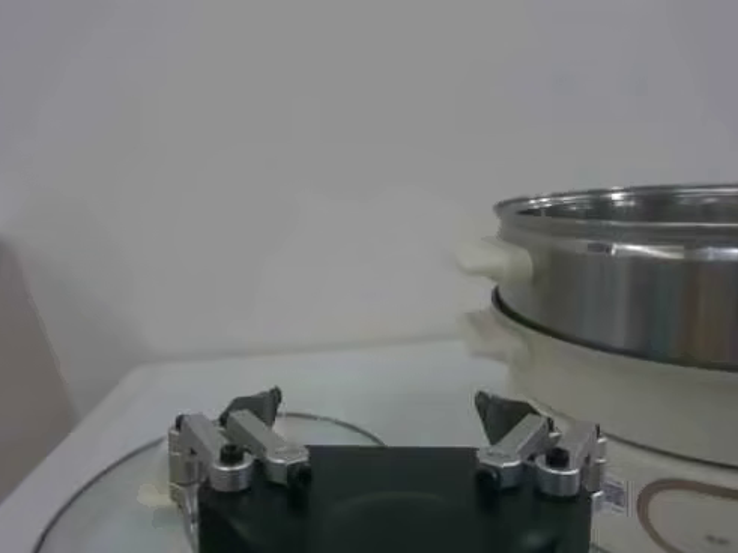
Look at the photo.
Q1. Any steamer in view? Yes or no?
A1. Yes.

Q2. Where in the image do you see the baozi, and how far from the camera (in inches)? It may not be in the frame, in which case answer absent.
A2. absent

